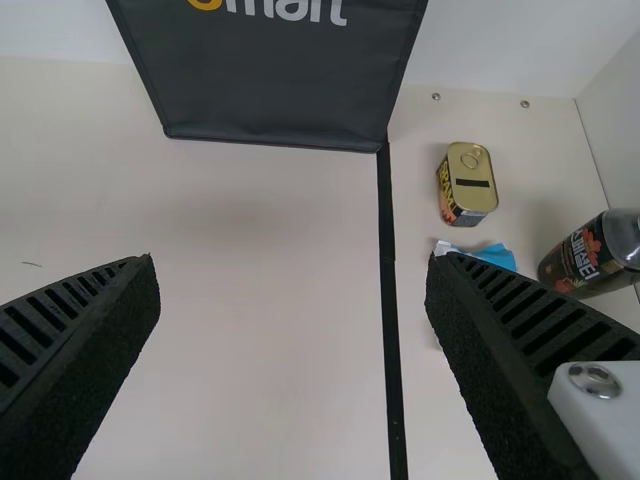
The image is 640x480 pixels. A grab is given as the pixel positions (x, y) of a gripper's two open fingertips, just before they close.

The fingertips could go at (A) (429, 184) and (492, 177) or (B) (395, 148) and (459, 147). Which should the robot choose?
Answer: A

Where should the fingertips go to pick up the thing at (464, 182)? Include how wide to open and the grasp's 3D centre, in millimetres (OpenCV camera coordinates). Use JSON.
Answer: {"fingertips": [[432, 204], [498, 212]], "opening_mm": 85, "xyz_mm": [182, -38, 492]}

